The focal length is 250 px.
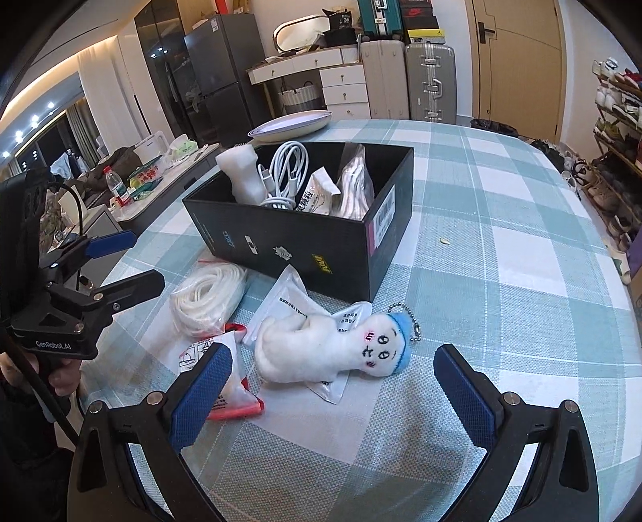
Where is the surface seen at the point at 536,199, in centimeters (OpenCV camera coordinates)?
(26.7, -10.3, 22.9)

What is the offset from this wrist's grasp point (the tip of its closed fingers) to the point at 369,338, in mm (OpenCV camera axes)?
(19, -3, 2)

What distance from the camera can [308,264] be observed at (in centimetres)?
16.7

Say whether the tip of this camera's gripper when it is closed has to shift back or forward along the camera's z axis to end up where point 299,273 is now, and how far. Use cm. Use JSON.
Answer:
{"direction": "forward", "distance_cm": 5.2}

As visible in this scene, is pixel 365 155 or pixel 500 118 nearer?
pixel 365 155

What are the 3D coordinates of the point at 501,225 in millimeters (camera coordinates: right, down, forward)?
(175, -55, 209)

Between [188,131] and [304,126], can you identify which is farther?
[188,131]

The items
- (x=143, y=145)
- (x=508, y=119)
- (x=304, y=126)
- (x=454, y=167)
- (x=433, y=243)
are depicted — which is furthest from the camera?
(x=508, y=119)

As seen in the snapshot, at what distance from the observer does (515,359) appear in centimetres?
12.7

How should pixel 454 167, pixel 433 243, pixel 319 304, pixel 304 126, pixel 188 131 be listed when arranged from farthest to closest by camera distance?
1. pixel 188 131
2. pixel 304 126
3. pixel 454 167
4. pixel 433 243
5. pixel 319 304

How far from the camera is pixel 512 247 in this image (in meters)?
0.19

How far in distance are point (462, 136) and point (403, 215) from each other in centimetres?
35.3

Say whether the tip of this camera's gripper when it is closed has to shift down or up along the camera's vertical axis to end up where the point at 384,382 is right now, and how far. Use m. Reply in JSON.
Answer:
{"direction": "down", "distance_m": 0.028}

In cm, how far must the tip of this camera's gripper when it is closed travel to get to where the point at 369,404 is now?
4.3

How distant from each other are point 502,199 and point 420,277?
0.17 metres

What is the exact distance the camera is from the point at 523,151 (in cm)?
32.8

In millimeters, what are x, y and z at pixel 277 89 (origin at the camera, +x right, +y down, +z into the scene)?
(-534, -1795, 1791)

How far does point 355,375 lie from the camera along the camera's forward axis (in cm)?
14.5

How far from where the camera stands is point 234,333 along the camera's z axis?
0.16 m

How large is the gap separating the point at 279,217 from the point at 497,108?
2431 millimetres

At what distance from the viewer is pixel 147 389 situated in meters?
0.15

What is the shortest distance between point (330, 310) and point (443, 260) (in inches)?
4.05

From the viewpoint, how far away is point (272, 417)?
0.438 ft

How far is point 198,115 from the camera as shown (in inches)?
77.42

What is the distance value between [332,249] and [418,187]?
18.6 centimetres

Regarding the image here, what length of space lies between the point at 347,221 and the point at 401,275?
0.09 metres
